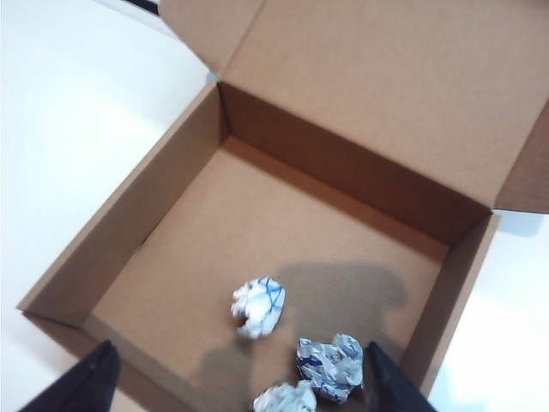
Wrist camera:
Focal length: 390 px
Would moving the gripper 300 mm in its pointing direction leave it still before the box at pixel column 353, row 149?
No.
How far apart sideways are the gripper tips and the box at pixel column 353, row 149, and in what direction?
Right by 0.054 m.
